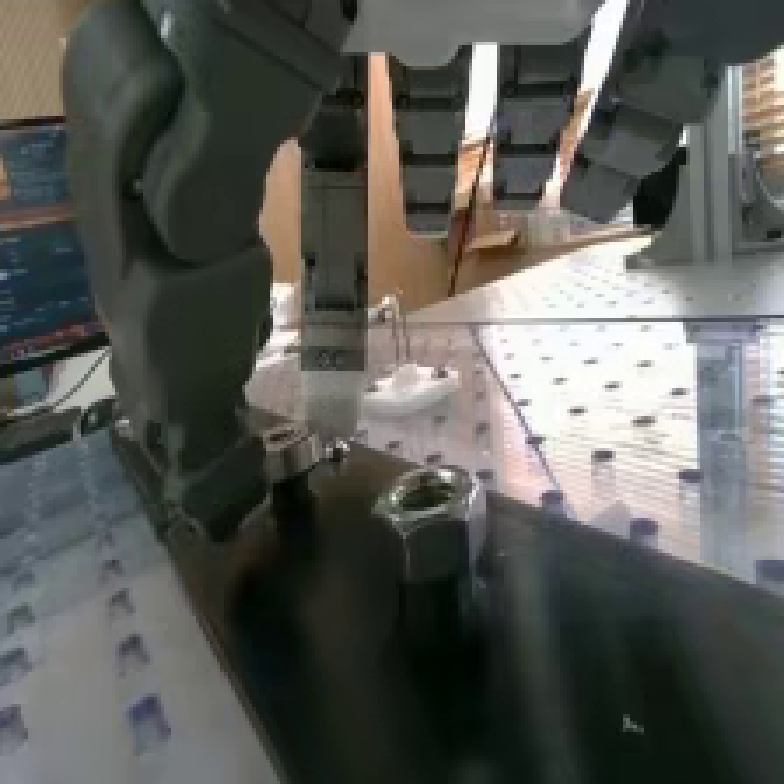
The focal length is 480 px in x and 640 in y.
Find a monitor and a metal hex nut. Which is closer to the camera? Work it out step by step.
Monitor: pixel (47, 313), depth ≈ 84.8 cm
Metal hex nut: pixel (439, 516), depth ≈ 8.1 cm
Depths: 8.1 < 84.8
Closer: metal hex nut
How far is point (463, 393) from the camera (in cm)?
22.8
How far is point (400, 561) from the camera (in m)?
0.083
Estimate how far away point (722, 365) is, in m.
0.184
